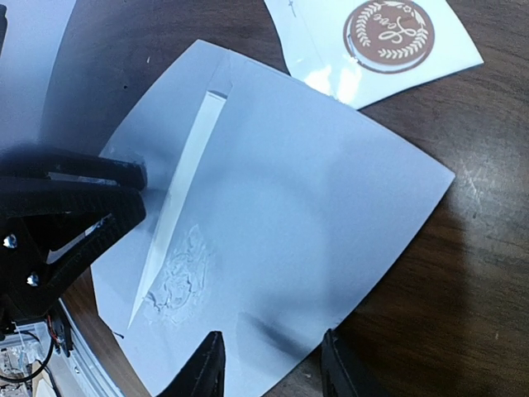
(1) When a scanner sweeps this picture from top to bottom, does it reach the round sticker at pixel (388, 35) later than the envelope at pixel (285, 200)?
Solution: No
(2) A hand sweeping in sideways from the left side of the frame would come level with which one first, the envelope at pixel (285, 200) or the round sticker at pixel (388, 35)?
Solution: The envelope
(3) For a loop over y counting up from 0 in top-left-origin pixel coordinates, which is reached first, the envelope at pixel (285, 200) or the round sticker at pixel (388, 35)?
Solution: The round sticker
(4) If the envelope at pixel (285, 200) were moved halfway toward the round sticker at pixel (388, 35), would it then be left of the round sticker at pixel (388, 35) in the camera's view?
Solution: Yes
